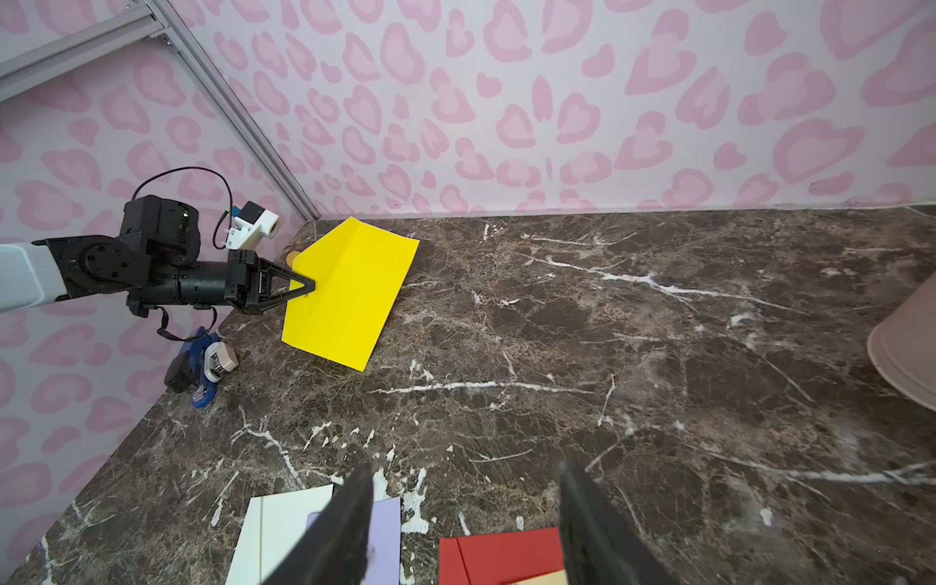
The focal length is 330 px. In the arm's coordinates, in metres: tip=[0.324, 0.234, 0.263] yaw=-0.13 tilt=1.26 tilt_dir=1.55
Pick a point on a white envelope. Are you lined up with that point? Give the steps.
White envelope: pixel (274, 518)
Spot straight below the gripper: below the picture
Error right in the picture ≈ -0.304 m
Error up in the picture ≈ 0.057 m
Picture right, in the arm's axes = (cos(yaw), sin(yaw)) = (cos(-0.13), sin(-0.13)) = (0.992, -0.130)
Picture up, in the arm's axes = (-sin(yaw), cos(yaw)) = (0.130, 0.992)
Move = error right · picture right + error up · picture up = -0.304 · (0.992, -0.130) + 0.057 · (0.130, 0.992) = (-0.294, 0.096) m
New position = tip + move = (0.324, 0.234) + (-0.294, 0.096) = (0.030, 0.330) m
Length of the move = √((-0.294)² + 0.096²) = 0.309 m
Lined up (within 0.02 m)? 0.309 ≥ 0.02, so no
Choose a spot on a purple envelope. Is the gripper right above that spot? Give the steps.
Purple envelope: pixel (388, 533)
Spot straight below the gripper: below the picture
Error right in the picture ≈ -0.160 m
Error up in the picture ≈ 0.040 m
Picture right, in the arm's axes = (cos(yaw), sin(yaw)) = (cos(-0.13), sin(-0.13)) = (0.992, -0.130)
Picture up, in the arm's axes = (-sin(yaw), cos(yaw)) = (0.130, 0.992)
Move = error right · picture right + error up · picture up = -0.160 · (0.992, -0.130) + 0.040 · (0.130, 0.992) = (-0.154, 0.060) m
New position = tip + move = (0.324, 0.234) + (-0.154, 0.060) = (0.170, 0.294) m
Length of the move = √((-0.154)² + 0.060²) = 0.165 m
Lined up (within 0.02 m)? 0.165 ≥ 0.02, so no
